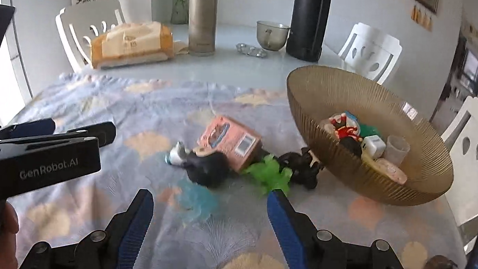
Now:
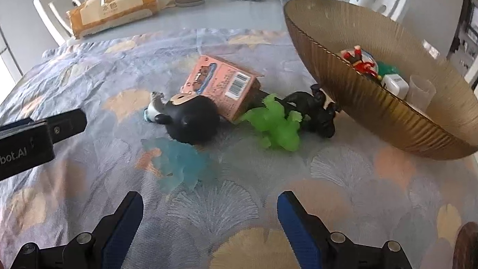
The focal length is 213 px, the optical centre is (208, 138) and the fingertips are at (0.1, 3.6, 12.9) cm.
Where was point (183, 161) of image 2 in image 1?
[201, 200]
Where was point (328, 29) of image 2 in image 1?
[321, 94]
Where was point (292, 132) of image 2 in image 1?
[284, 184]
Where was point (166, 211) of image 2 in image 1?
[184, 236]
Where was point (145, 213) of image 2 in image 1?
[166, 236]
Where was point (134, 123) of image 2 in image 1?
[156, 163]
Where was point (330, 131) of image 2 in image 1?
[313, 184]
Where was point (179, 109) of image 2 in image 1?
[201, 159]
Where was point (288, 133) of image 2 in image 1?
[280, 184]
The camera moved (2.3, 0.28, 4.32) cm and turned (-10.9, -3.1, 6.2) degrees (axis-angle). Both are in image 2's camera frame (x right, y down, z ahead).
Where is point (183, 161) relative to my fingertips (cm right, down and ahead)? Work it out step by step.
In image 1: (201, 200)
Lens distortion: small
Corrected for the turn = (201, 200) rotated by (10.9, 3.1, -6.2) degrees = (217, 158)
Parallax in x = 217 - 183 = 34 px
Pixels from centre = 217 - 208 = 9 px
Depth = (focal length · move right - pixels from centre · move ahead) / parallax = (213 · 2.3 - 9 · 4.32) / 34 = (489.9 - 38.88) / 34 = 451.02 / 34 = 13.3 cm
Right of the camera = (x - centre x) · depth / focal length = (183 - 208) · 13.3 / 213 = -1.6 cm
Down from the camera = (y - centre y) · depth / focal length = (161 - 138) · 13.3 / 213 = 1.4 cm
From the fingertips = (right, down, depth) - fingertips = (-1.6, 1.4, 13.3) - (0.1, 3.6, 12.9) = (-1.7, -2.2, 0.4) cm
Between the fingers? no
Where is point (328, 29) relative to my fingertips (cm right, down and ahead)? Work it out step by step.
In image 1: (321, 94)
Lens distortion: too large to triangulate
Depth by eye ≈ 22.7 cm
Right of the camera ≈ 16.2 cm
Down from the camera ≈ -14.7 cm
From the fingertips = (right, down, depth) - fingertips = (16.2, -14.7, 22.7) - (0.1, 3.6, 12.9) = (16.1, -18.3, 9.8) cm
Between the fingers? no
